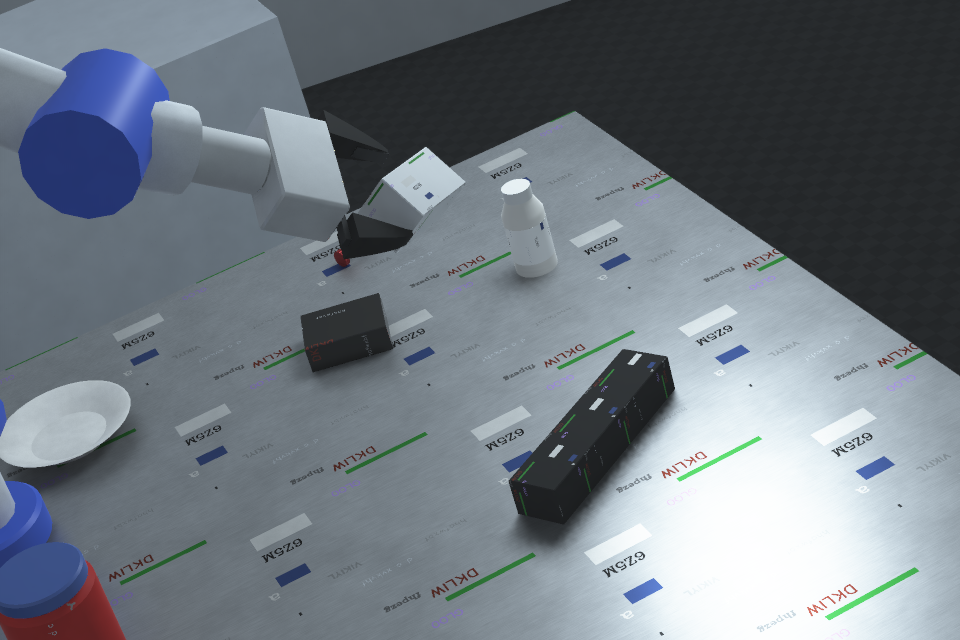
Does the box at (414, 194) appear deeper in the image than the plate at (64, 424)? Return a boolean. False
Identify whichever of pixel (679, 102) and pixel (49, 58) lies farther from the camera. Looks like pixel (679, 102).
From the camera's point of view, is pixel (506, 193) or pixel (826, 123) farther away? Pixel (826, 123) is further away.
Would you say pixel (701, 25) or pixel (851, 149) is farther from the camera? My answer is pixel (701, 25).
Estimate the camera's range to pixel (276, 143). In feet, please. 5.1 feet, roughly.
